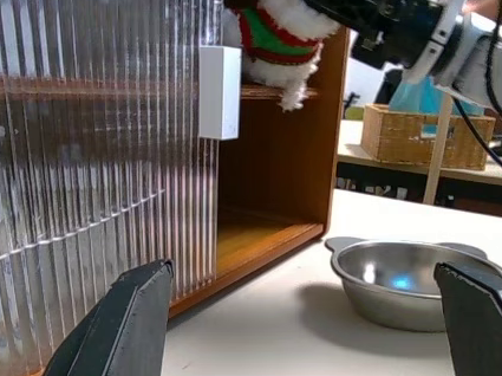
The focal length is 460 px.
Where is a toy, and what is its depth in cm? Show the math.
Position in the image: (279, 33)
Opposite edges: (246, 74), (306, 5)
Size in the image = √((306 - 246)² + (74 - 5)²) = 91 px
Actual size ≈ 7.7 cm
Distance = focal length × actual size / size in the image = 460 × 7.7 / 91 = 38.9 cm
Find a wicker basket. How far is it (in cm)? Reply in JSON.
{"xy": [395, 136], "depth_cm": 116.1}
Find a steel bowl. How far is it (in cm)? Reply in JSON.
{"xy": [391, 290], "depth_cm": 33.5}
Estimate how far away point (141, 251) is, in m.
0.30
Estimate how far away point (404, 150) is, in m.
1.17
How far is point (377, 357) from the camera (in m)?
0.32
